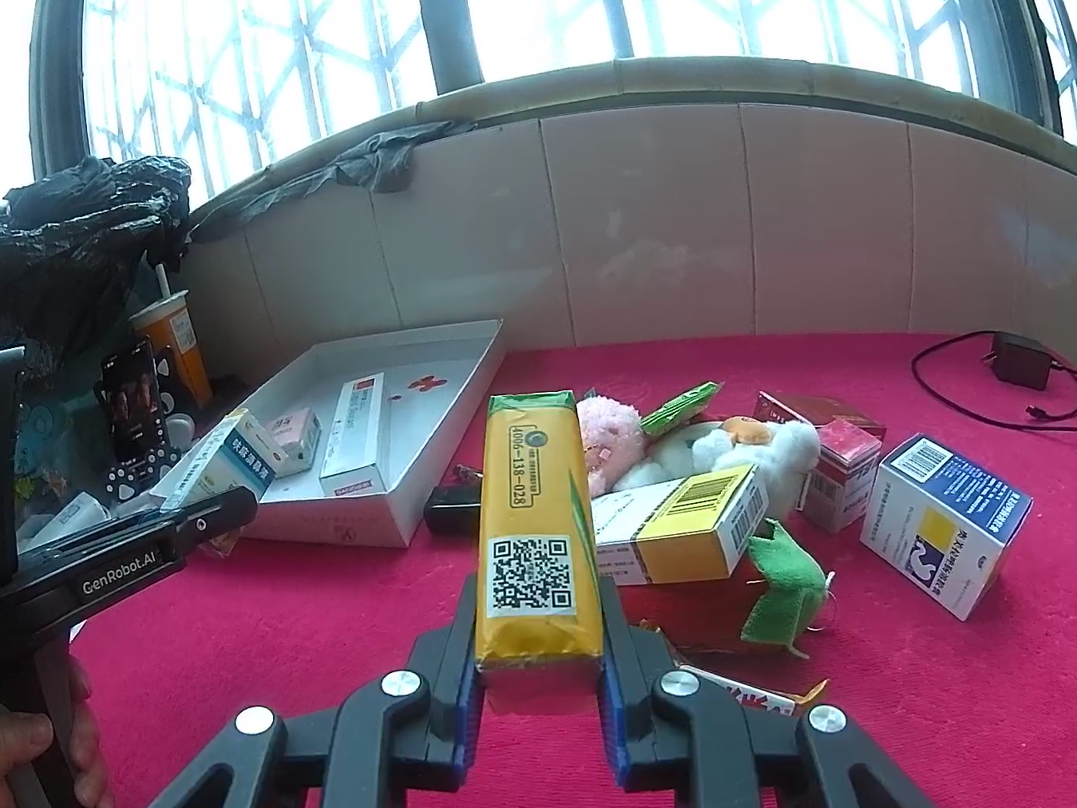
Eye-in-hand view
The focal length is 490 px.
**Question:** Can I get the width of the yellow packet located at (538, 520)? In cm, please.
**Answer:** 2.4 centimetres

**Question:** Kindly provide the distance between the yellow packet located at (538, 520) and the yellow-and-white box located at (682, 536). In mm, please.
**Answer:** 81 millimetres

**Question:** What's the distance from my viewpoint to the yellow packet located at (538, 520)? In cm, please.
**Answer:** 10.4 centimetres

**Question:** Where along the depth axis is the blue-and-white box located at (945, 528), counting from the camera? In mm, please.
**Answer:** 165 millimetres

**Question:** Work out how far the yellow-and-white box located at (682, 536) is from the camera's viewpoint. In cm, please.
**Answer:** 16.6 centimetres

